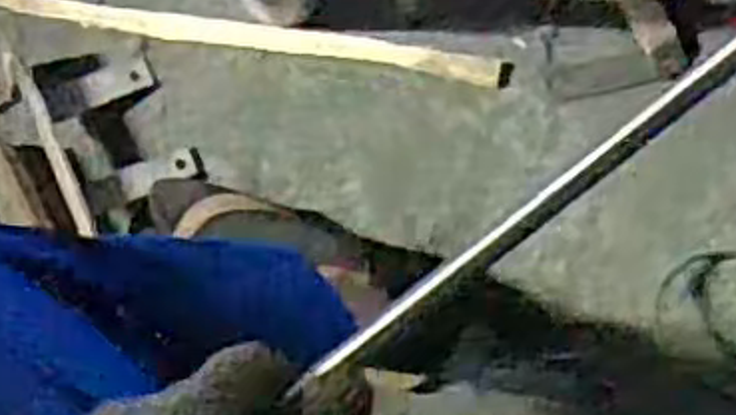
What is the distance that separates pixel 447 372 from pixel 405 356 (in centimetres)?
3.2

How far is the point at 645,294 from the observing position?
847 mm

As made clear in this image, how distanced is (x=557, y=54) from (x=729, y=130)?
130mm

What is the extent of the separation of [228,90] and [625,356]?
338 millimetres

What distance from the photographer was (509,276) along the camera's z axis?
84.8 cm

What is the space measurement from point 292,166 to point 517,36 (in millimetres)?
183

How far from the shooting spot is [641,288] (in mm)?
848

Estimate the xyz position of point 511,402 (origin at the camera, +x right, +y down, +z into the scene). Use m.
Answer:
(0.101, 0.137, 0.852)

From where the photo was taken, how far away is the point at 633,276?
0.848 meters

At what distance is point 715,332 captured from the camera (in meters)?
0.839

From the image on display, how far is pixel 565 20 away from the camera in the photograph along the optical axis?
33.49 inches

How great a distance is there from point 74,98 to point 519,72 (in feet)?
1.036

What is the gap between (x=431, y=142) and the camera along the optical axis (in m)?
0.865

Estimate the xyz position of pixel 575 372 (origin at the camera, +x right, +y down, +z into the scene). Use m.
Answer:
(0.147, 0.116, 0.853)

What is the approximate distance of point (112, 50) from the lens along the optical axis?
0.878m

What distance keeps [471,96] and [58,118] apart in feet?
0.958

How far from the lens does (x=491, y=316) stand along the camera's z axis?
85.4 centimetres

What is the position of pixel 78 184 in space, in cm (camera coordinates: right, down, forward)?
(-20.3, -1.6, 85.3)
